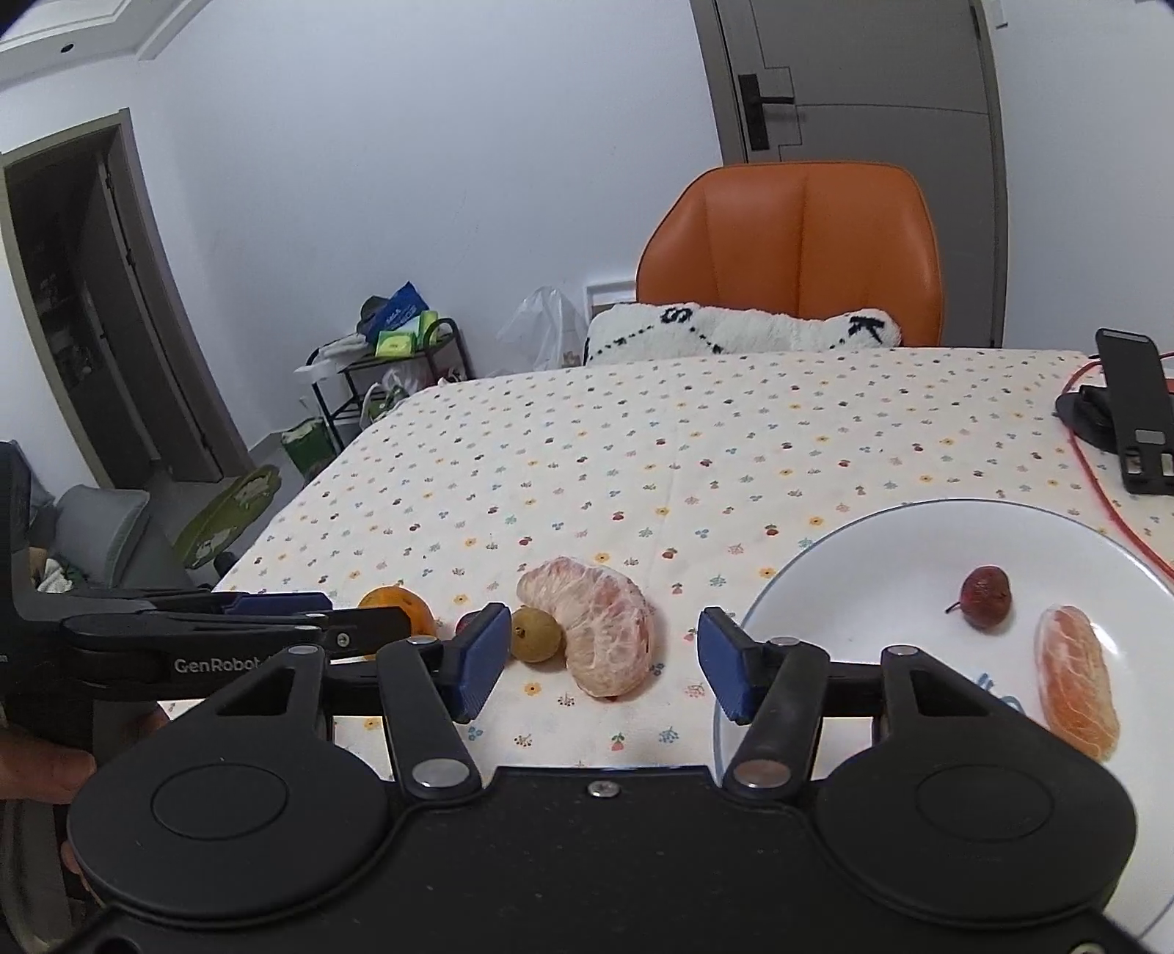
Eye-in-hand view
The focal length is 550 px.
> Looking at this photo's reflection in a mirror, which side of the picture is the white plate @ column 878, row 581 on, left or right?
Left
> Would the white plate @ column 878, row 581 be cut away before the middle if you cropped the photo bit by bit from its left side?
No
